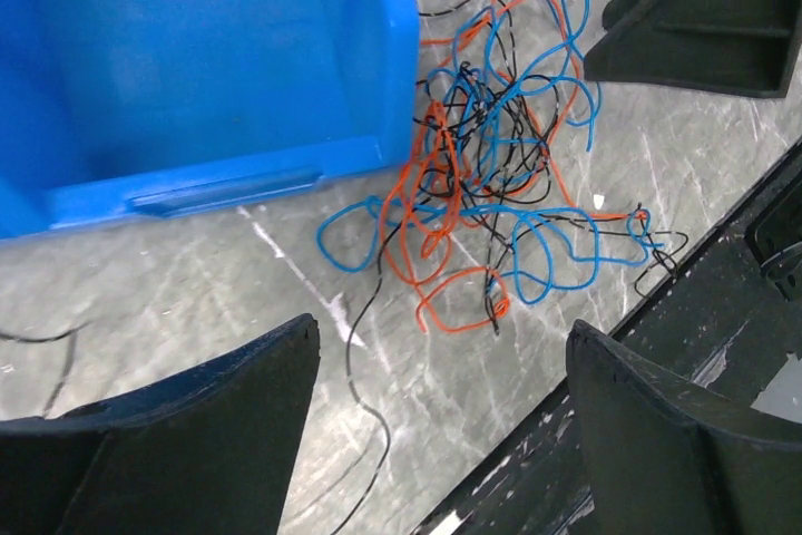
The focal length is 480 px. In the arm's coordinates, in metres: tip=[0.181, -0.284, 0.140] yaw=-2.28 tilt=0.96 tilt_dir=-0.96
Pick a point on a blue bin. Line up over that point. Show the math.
Blue bin: at (186, 106)
Going straight down, the gripper lands at: (374, 307)
Gap right in the image ≈ -0.096 m
Gap up in the image ≈ 0.100 m
Image right, in the arm's axes = (cos(yaw), sin(yaw)) = (cos(-2.28), sin(-2.28)) = (-0.651, -0.759)
Image up, in the arm's axes = (-sin(yaw), cos(yaw)) = (0.759, -0.651)
Move = gap right × image right + gap up × image up = -0.096 × (-0.651, -0.759) + 0.100 × (0.759, -0.651) = (0.138, 0.008) m
New position = tip + move = (0.181, -0.284) + (0.138, 0.008) = (0.319, -0.276) m
Length of the move = √(0.138² + 0.008²) = 0.138 m
Lined up before the move (within 0.02 m)? 0.138 ≥ 0.02, so no
